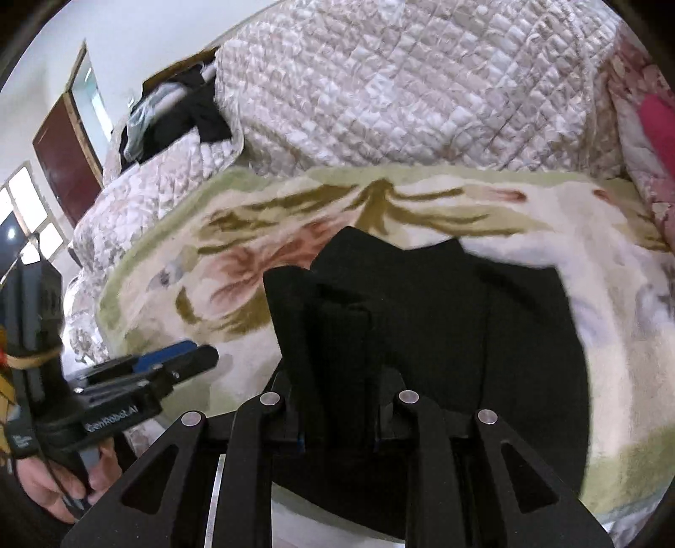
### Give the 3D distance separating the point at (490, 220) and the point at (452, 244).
roughly 80 mm

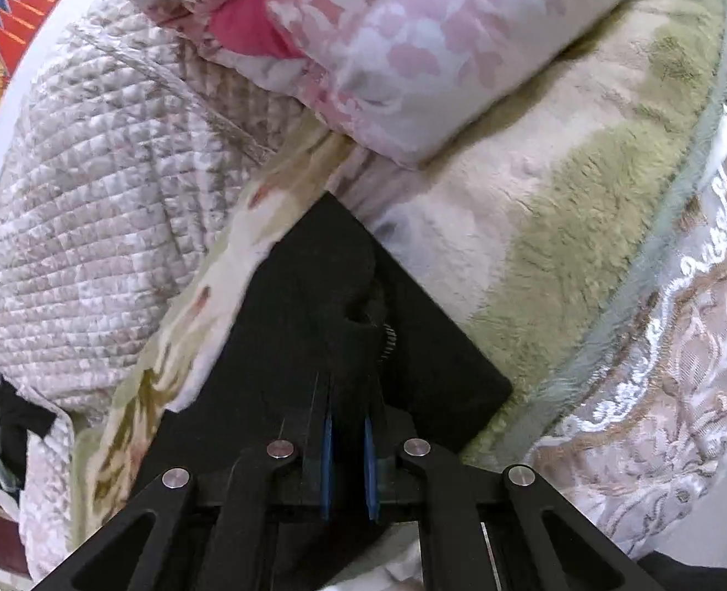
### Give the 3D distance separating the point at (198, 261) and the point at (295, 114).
roughly 292 mm

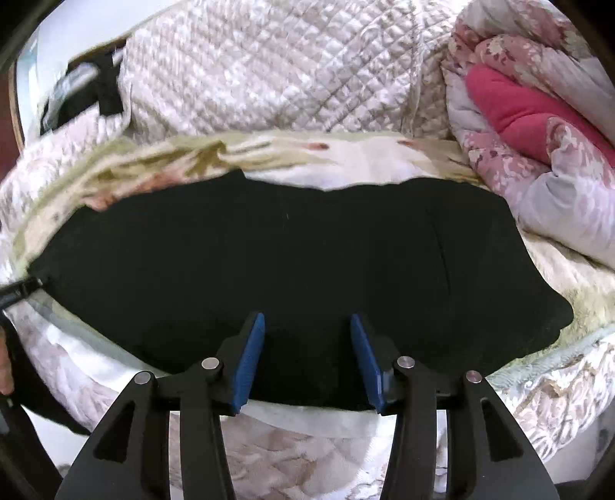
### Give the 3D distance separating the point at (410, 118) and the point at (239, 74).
roughly 408 mm

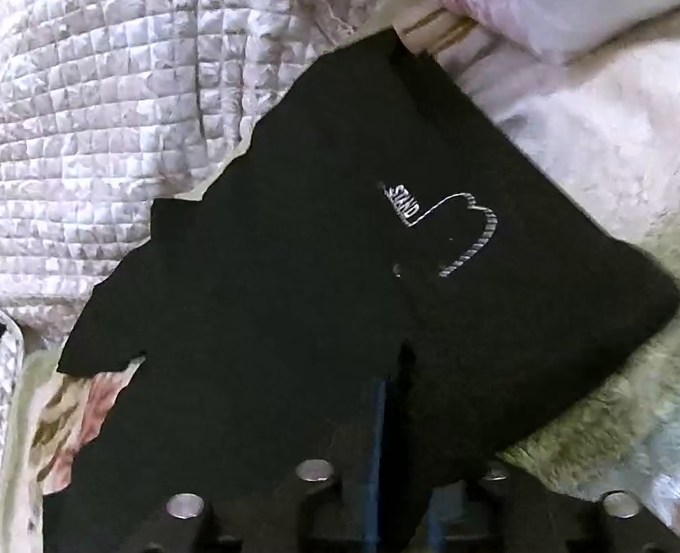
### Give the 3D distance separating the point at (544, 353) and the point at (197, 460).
roughly 190 mm

